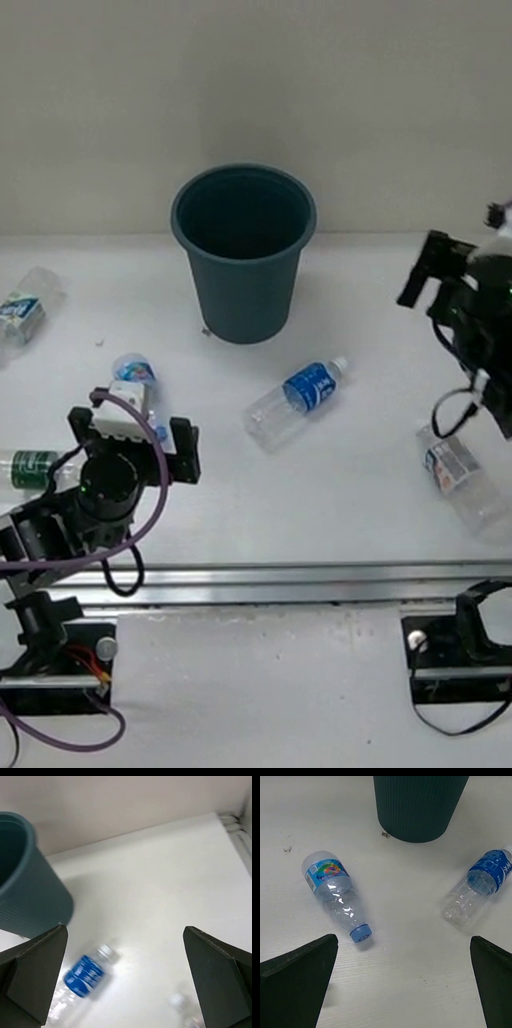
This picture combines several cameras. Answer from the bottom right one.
The sideways correction needed to align the end effector with the bin at (x=418, y=804) is 0.017 meters right.
The side offset from the fingertips to the blue-capped bottle at (x=337, y=892) works out to 0.109 meters left.
The along-axis distance from the fingertips to the bin at (x=418, y=804) works out to 0.315 meters.
The blue-capped bottle at (x=337, y=892) lies ahead of the gripper tips, along the gripper axis, by 0.162 meters.
